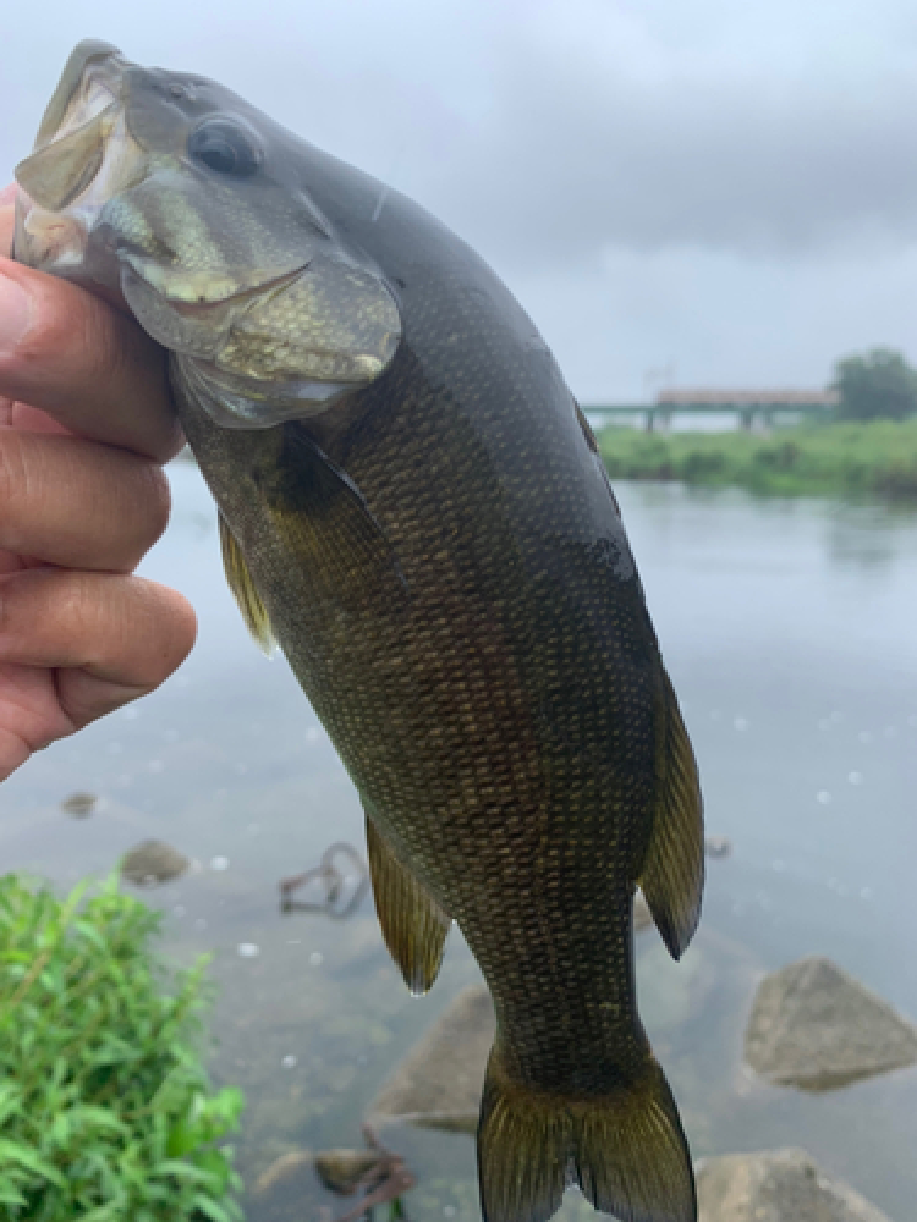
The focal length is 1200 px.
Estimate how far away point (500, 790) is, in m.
0.36
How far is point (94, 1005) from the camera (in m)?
0.73
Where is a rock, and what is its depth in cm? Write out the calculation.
Position in the image: (443, 1069)
Edges: (412, 1118), (490, 998)
Span in the image = √((490 - 412)² + (1118 - 998)²) = 143 px
Real span ≈ 14.0 cm
Depth = focal length × real span / span in the image = 1200 × 14.0 / 143 = 117.5 cm
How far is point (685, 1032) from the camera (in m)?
1.36
